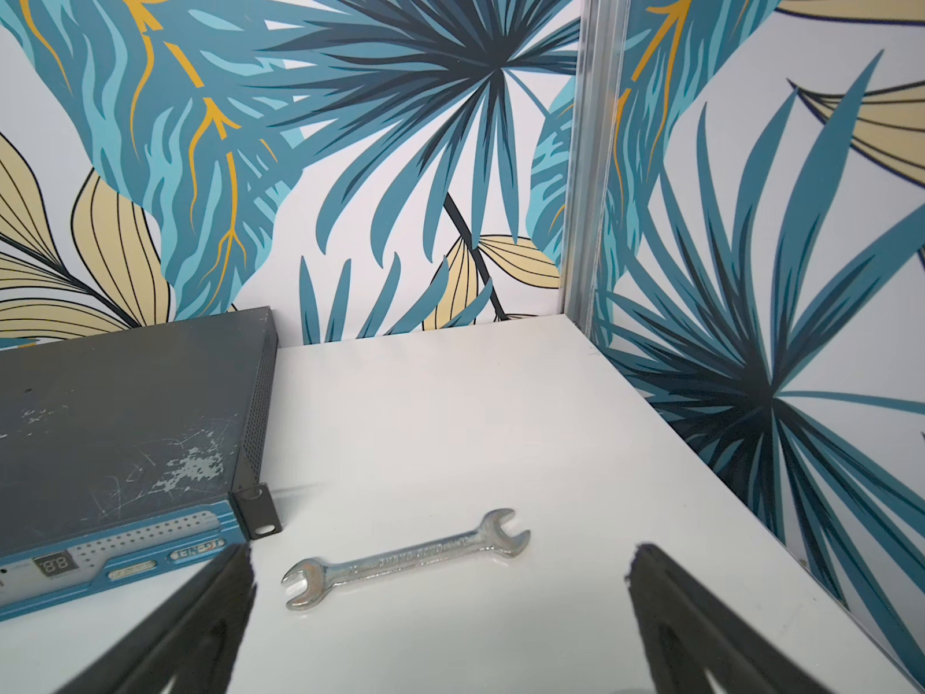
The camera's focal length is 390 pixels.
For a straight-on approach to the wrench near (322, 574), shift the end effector 71 mm to the left and 132 mm down.
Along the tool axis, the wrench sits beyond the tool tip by 87 mm.
